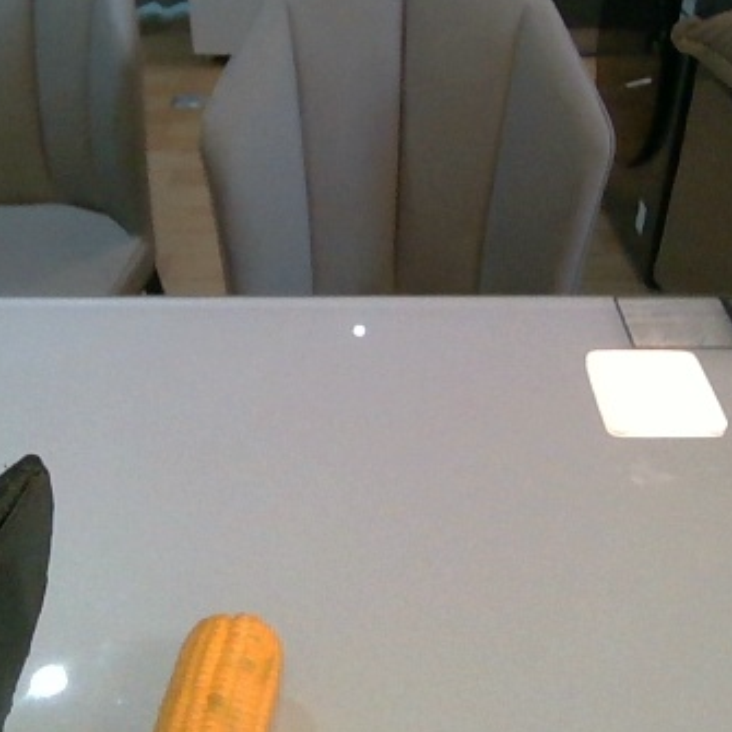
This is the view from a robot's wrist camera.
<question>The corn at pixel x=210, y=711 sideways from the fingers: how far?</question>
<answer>Left 64 mm</answer>
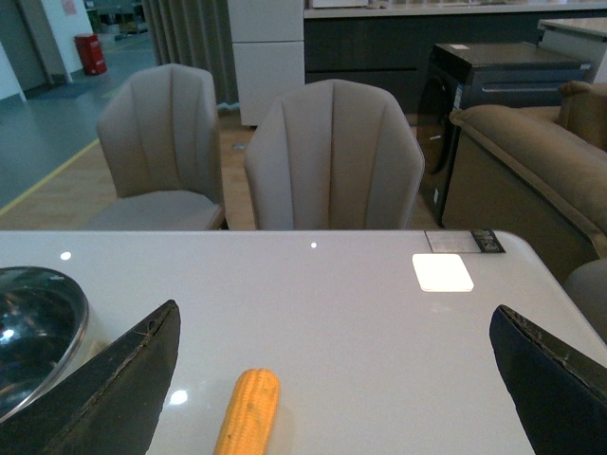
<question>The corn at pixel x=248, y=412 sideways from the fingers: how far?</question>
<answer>Left 64 mm</answer>
